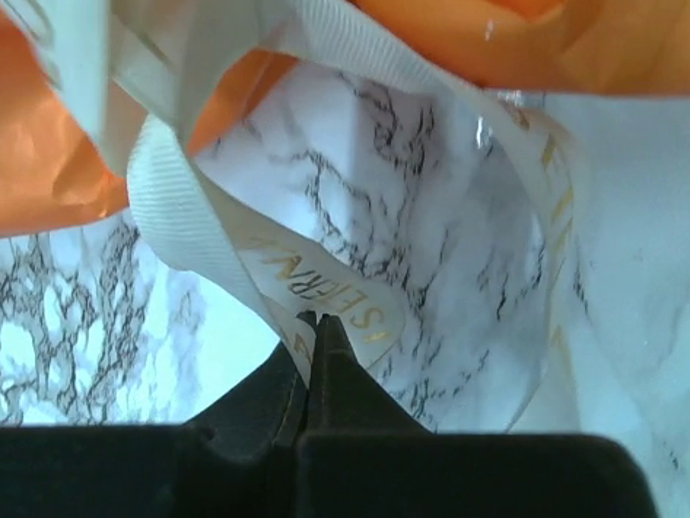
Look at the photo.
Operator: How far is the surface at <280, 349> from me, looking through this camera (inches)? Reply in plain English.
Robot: Seen from the camera, the surface at <280, 349> lies at a depth of 4.6 inches.
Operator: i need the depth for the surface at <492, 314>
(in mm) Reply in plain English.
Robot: In this image, the depth of the surface at <492, 314> is roughly 159 millimetres.
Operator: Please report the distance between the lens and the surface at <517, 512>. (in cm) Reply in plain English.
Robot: The z-distance from the camera to the surface at <517, 512> is 3.1 centimetres.
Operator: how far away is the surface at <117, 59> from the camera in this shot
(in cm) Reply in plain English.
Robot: Along the camera's viewing axis, the surface at <117, 59> is 7.5 centimetres out.
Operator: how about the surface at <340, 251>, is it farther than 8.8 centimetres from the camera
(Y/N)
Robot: Y.
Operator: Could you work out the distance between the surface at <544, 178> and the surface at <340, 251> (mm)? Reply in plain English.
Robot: As the crow flies, the surface at <544, 178> to the surface at <340, 251> is 62 millimetres.
